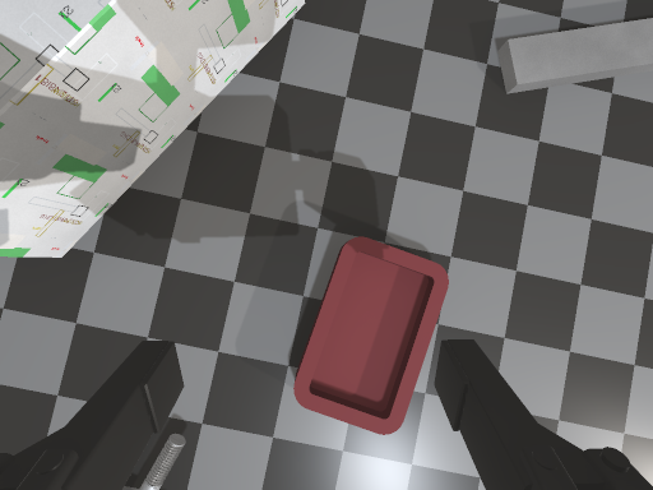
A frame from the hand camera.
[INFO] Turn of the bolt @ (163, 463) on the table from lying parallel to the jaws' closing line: 61 degrees
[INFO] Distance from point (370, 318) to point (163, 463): 5.5 inches
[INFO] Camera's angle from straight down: 4 degrees
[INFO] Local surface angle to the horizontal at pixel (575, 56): 0 degrees
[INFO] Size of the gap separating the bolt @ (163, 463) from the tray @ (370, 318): 2.7 inches
